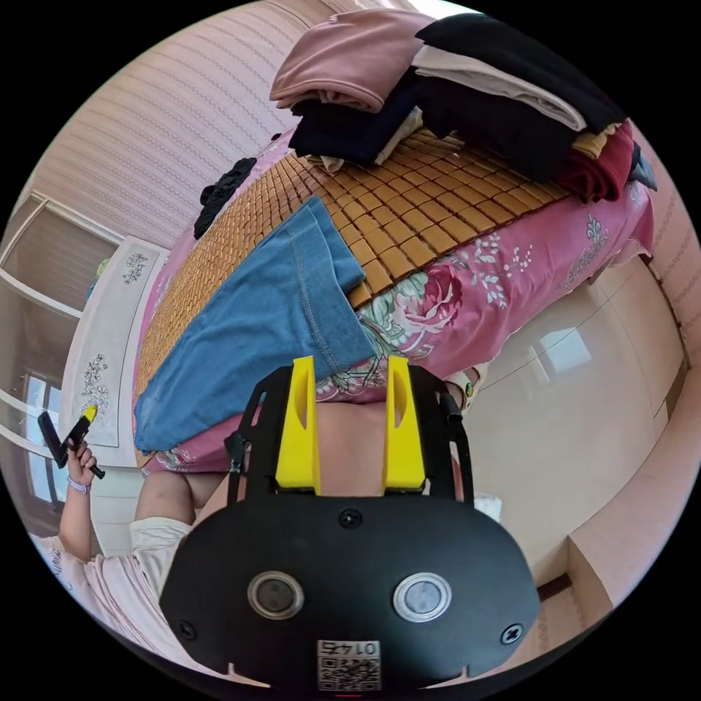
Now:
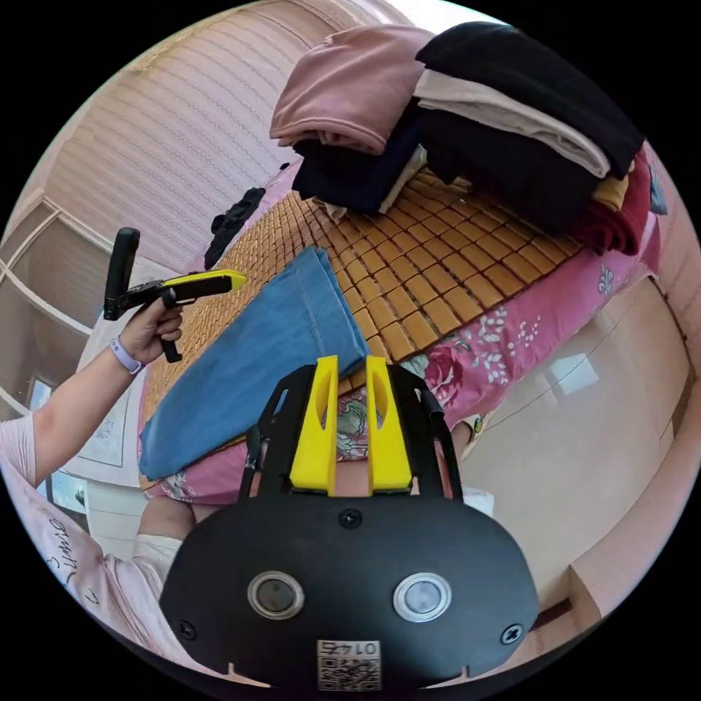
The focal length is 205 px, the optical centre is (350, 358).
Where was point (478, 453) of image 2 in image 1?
[473, 414]
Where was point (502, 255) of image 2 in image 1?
[493, 194]
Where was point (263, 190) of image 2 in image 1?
[254, 160]
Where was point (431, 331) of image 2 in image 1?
[429, 251]
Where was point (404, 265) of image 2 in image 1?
[400, 203]
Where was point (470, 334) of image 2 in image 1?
[467, 254]
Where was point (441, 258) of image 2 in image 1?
[435, 196]
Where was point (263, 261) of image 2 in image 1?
[257, 218]
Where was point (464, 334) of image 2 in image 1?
[461, 254]
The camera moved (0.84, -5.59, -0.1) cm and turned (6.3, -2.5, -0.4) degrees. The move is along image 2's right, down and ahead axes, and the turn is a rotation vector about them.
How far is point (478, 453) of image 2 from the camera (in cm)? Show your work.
In image 1: (473, 414)
Lens distortion: too large to triangulate
Depth ≈ 51.3 cm
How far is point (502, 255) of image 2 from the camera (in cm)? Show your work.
In image 1: (493, 194)
Lens distortion: too large to triangulate
Depth ≈ 16.0 cm
